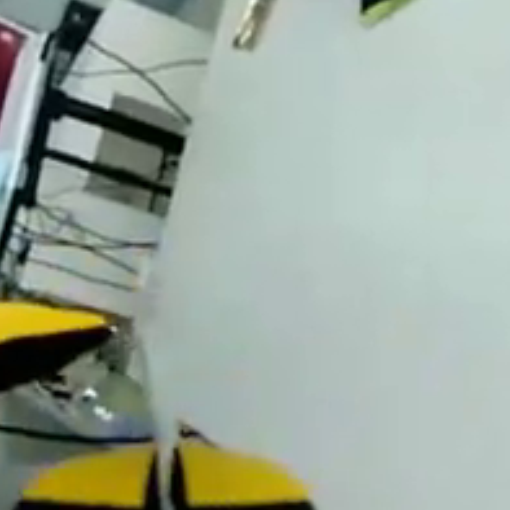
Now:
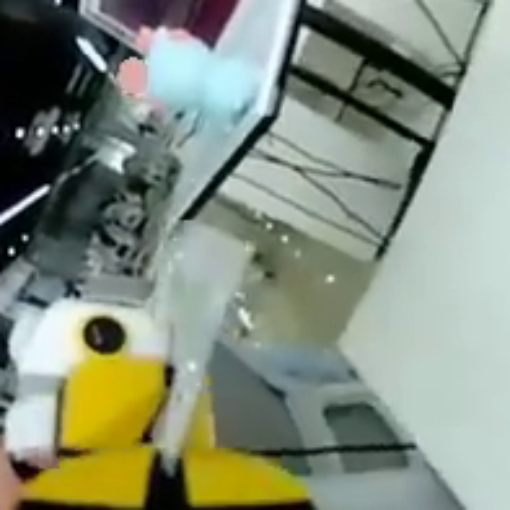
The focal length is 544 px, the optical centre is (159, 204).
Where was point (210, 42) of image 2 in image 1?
out of view
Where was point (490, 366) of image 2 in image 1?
[220, 337]
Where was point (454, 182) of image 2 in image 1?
[185, 212]
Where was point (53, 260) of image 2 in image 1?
out of view
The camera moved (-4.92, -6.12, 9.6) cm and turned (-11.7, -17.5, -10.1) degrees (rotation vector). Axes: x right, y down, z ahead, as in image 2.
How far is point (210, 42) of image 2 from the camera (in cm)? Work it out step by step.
Same point in image 1: out of view, so can't triangulate
Depth ≈ 71.1 cm
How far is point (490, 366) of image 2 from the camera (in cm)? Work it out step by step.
Same point in image 1: (220, 337)
Lens distortion: too large to triangulate
Depth ≈ 27.0 cm
